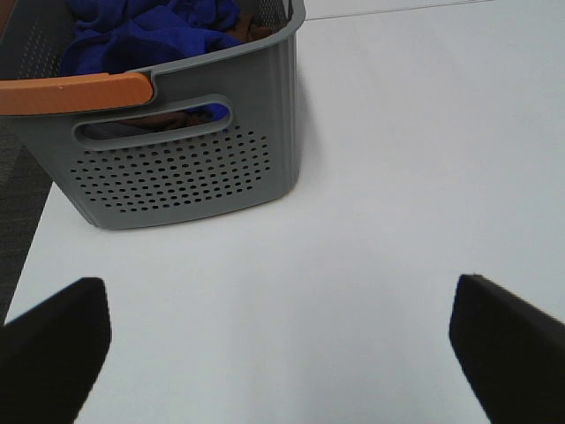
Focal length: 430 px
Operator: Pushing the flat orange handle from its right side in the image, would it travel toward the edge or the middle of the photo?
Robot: the edge
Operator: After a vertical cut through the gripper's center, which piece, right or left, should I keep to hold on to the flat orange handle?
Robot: left
